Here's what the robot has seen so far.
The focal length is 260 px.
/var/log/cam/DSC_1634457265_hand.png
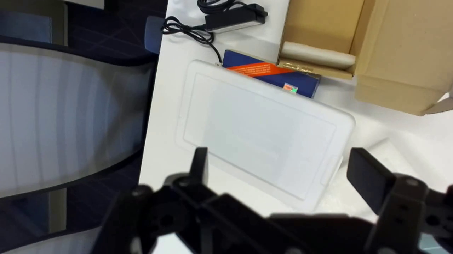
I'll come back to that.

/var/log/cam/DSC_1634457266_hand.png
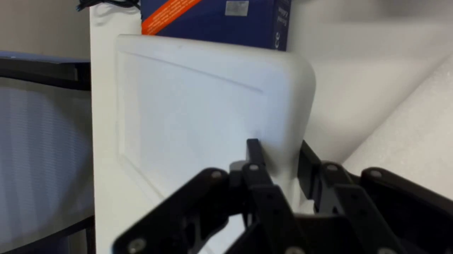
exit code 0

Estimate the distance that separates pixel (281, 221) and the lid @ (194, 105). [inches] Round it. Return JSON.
{"value_in": 6}

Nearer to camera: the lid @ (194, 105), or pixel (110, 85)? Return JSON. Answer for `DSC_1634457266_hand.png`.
{"value": "lid @ (194, 105)"}

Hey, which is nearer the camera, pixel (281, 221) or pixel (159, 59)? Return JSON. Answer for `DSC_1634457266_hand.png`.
{"value": "pixel (281, 221)"}

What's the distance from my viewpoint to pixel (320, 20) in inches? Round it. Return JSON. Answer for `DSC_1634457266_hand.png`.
{"value_in": 10}

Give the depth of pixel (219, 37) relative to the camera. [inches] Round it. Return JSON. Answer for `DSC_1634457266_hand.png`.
{"value_in": 10}

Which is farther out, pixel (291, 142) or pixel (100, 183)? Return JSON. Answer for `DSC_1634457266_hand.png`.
{"value": "pixel (100, 183)"}

